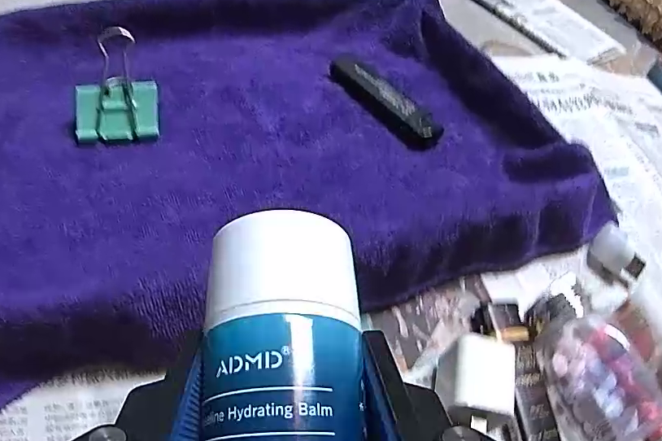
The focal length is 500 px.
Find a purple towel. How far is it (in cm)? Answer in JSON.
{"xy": [144, 207], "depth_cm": 21.3}
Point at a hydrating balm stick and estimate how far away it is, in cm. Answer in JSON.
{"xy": [284, 385], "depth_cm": 8.9}
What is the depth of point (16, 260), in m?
0.18
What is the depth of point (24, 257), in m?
0.19
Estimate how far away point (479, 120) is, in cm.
29.9
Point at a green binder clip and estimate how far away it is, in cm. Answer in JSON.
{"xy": [115, 113], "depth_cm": 23.3}
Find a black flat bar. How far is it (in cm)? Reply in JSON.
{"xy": [385, 102], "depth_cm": 27.7}
